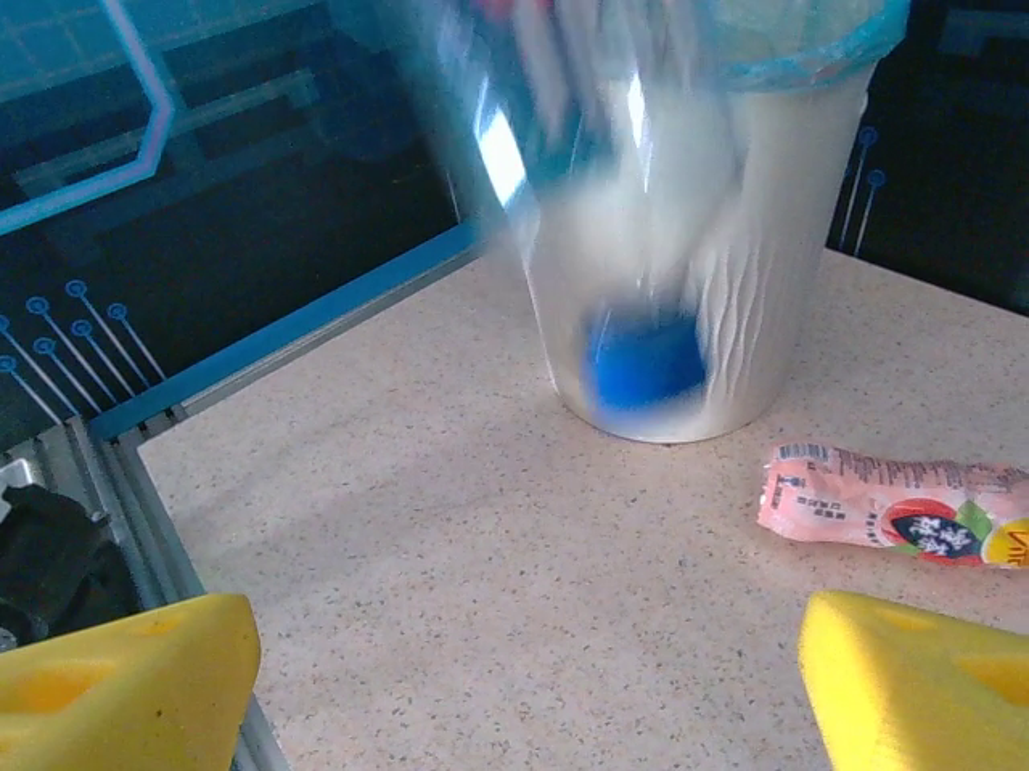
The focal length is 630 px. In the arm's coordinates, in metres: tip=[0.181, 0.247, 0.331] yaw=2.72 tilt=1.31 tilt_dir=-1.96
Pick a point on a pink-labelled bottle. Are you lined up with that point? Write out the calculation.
Pink-labelled bottle: at (893, 506)
Going straight down, the gripper lands: below the picture
Gap right in the picture ≈ 0.202 m
Gap up in the picture ≈ 0.206 m
Picture right, in the arm's axes = (cos(yaw), sin(yaw)) = (cos(2.72), sin(2.72)) = (-0.912, 0.409)
Picture up, in the arm's axes = (-sin(yaw), cos(yaw)) = (-0.409, -0.912)
Move = gap right × picture right + gap up × picture up = 0.202 × (-0.912, 0.409) + 0.206 × (-0.409, -0.912) = (-0.268, -0.105) m
Goal = tip + move = (0.181, 0.247) + (-0.268, -0.105) = (-0.087, 0.142) m
Distance to move = √((-0.268)² + (-0.105)²) = 0.288 m
Lined up (within 0.02 m)? 0.288 ≥ 0.02, so no
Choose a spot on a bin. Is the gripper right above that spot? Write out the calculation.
Bin: at (796, 241)
Going straight down, the gripper lands: below the picture
Gap right in the picture ≈ 0.161 m
Gap up in the picture ≈ 0.323 m
Picture right, in the arm's axes = (cos(yaw), sin(yaw)) = (cos(2.72), sin(2.72)) = (-0.912, 0.409)
Picture up, in the arm's axes = (-sin(yaw), cos(yaw)) = (-0.409, -0.912)
Move = gap right × picture right + gap up × picture up = 0.161 × (-0.912, 0.409) + 0.323 × (-0.409, -0.912) = (-0.279, -0.229) m
Goal = tip + move = (0.181, 0.247) + (-0.279, -0.229) = (-0.098, 0.018) m
Distance to move = √((-0.279)² + (-0.229)²) = 0.361 m
Lined up (within 0.02 m)? 0.361 ≥ 0.02, so no
